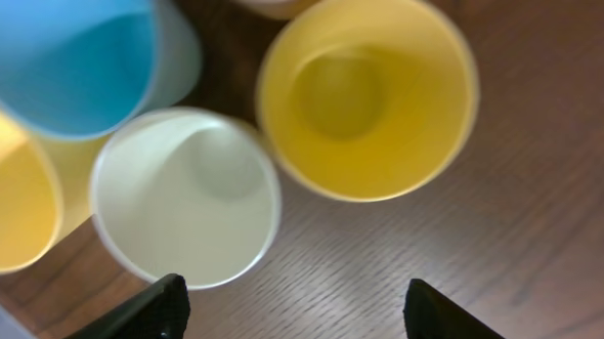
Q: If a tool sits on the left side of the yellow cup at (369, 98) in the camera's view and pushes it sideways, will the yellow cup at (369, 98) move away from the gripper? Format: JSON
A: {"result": "yes"}
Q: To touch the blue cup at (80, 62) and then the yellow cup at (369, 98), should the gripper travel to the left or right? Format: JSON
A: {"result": "right"}
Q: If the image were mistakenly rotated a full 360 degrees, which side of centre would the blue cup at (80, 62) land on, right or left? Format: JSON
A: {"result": "left"}
